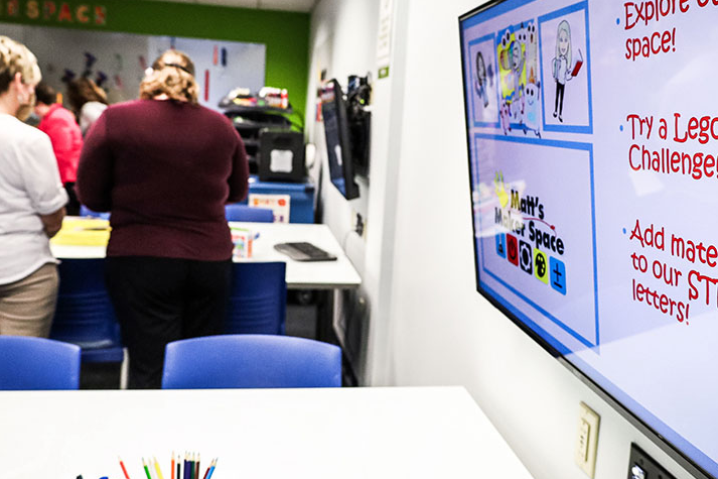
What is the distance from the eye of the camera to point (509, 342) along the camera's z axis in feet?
5.28

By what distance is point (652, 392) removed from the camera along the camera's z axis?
0.91m

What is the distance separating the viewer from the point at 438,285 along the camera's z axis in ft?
7.18

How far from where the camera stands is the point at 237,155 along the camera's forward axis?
8.09ft

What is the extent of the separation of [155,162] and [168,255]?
12.7 inches

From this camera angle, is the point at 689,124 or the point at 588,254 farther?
the point at 588,254

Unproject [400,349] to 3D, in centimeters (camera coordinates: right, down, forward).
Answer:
(17, 45, 266)

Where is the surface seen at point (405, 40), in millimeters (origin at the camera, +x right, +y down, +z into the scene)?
(196, -838, 2677)

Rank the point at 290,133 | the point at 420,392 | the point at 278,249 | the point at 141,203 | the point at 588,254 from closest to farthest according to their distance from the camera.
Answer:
the point at 588,254, the point at 420,392, the point at 141,203, the point at 278,249, the point at 290,133

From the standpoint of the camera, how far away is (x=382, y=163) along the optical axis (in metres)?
2.85

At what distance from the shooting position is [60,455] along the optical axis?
1.32 metres

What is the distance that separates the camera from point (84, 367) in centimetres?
371

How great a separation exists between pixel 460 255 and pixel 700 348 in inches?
45.6

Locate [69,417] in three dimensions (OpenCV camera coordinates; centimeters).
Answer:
(-64, 39, 147)

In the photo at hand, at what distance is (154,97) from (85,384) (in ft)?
6.39

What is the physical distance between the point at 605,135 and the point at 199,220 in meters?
1.63

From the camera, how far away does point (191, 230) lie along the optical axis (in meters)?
2.29

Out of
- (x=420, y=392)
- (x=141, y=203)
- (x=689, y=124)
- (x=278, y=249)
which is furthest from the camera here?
(x=278, y=249)

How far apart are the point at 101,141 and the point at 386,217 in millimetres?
1169

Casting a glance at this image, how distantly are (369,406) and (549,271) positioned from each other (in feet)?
2.09

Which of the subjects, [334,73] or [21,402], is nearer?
[21,402]

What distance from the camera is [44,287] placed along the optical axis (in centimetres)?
229

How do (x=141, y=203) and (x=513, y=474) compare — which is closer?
(x=513, y=474)
